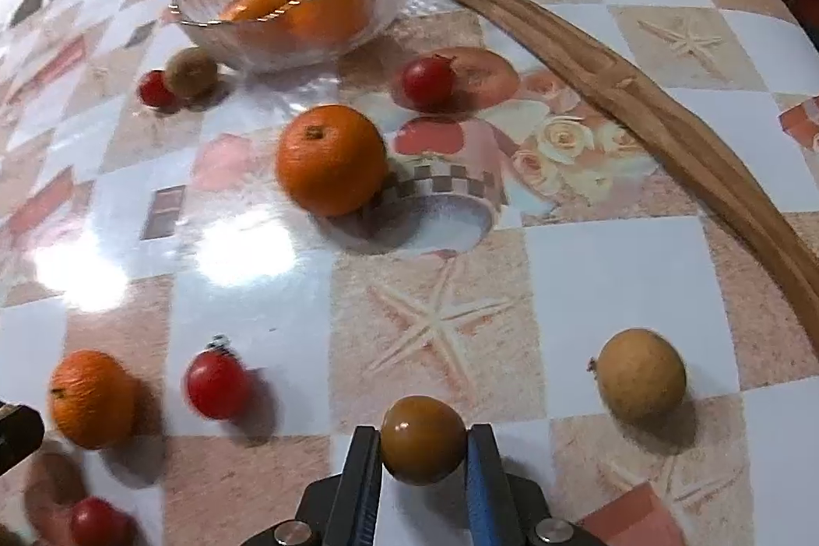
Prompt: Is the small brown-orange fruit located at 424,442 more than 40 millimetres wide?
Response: no

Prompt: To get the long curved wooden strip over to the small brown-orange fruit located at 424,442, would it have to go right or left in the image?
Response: left

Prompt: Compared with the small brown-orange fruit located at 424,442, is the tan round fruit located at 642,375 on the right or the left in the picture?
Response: right

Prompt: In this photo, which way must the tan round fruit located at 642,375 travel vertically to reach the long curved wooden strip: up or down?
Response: up

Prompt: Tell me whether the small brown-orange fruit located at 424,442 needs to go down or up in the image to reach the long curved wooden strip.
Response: up

